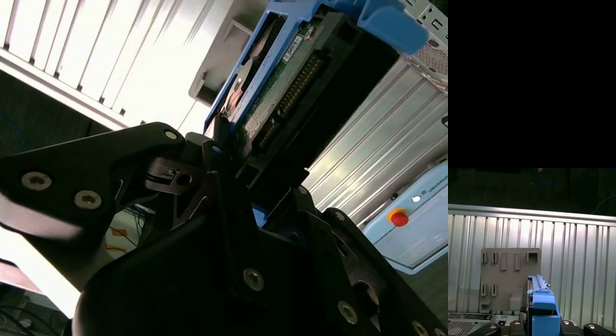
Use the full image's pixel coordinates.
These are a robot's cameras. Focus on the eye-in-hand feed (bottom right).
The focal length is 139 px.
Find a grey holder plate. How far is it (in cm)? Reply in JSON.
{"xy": [510, 280], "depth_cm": 47.6}
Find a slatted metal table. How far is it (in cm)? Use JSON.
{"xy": [587, 265], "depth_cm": 49.0}
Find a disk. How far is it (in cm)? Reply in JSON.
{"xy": [541, 304], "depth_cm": 10.6}
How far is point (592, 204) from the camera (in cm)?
129.8
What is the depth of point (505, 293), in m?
0.47
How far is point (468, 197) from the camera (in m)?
1.30
